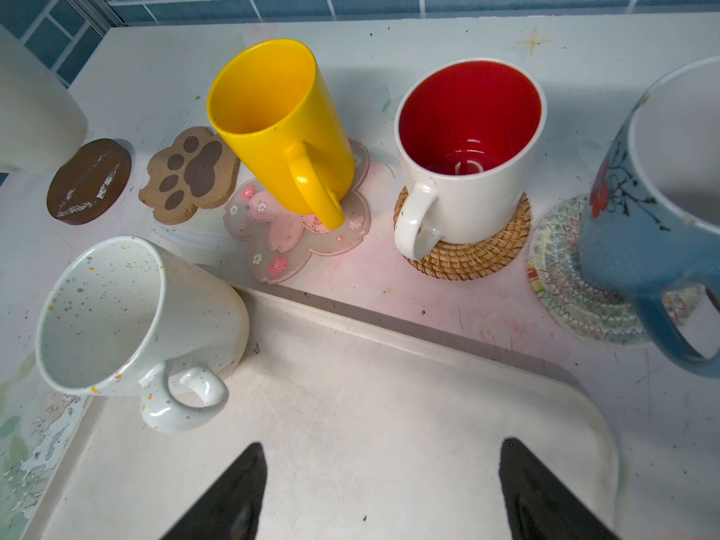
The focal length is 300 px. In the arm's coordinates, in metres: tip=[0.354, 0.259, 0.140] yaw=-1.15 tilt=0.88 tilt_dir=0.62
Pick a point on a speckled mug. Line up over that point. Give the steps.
Speckled mug: at (140, 318)
Where the gripper would land: (418, 433)
Gap right in the image ~ -0.213 m
Gap up in the image ~ 0.075 m
Image right, in the arm's axes = (cos(yaw), sin(yaw)) = (cos(-1.15), sin(-1.15)) = (0.408, -0.913)
Image up, in the arm's axes = (-sin(yaw), cos(yaw)) = (0.913, 0.408)
Move = gap right * image right + gap up * image up = -0.213 * (0.408, -0.913) + 0.075 * (0.913, 0.408) = (-0.018, 0.225) m
New position = tip + move = (0.354, 0.259) + (-0.018, 0.225) = (0.336, 0.484) m
Length of the move = sqrt((-0.018)**2 + 0.225**2) = 0.226 m
Lined up before the move (within 0.02 m)? 0.226 >= 0.02, so no
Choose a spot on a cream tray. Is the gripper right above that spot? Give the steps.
Cream tray: at (361, 421)
Where the gripper would land: (418, 433)
Gap right in the image ~ -0.042 m
Gap up in the image ~ 0.007 m
Image right, in the arm's axes = (cos(yaw), sin(yaw)) = (cos(-1.15), sin(-1.15)) = (0.408, -0.913)
Image up, in the arm's axes = (-sin(yaw), cos(yaw)) = (0.913, 0.408)
Move = gap right * image right + gap up * image up = -0.042 * (0.408, -0.913) + 0.007 * (0.913, 0.408) = (-0.011, 0.041) m
New position = tip + move = (0.354, 0.259) + (-0.011, 0.041) = (0.343, 0.300) m
Length of the move = sqrt((-0.011)**2 + 0.041**2) = 0.042 m
Lined up (within 0.02 m)? 0.042 >= 0.02, so no
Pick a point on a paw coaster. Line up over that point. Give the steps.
Paw coaster: at (189, 173)
Where the gripper would land: (418, 433)
Gap right in the image ~ -0.244 m
Gap up in the image ~ 0.243 m
Image right, in the arm's axes = (cos(yaw), sin(yaw)) = (cos(-1.15), sin(-1.15)) = (0.408, -0.913)
Image up, in the arm's axes = (-sin(yaw), cos(yaw)) = (0.913, 0.408)
Move = gap right * image right + gap up * image up = -0.244 * (0.408, -0.913) + 0.243 * (0.913, 0.408) = (0.122, 0.322) m
New position = tip + move = (0.354, 0.259) + (0.122, 0.322) = (0.476, 0.581) m
Length of the move = sqrt(0.122**2 + 0.322**2) = 0.344 m
Lined up before the move (within 0.02 m)? 0.344 >= 0.02, so no
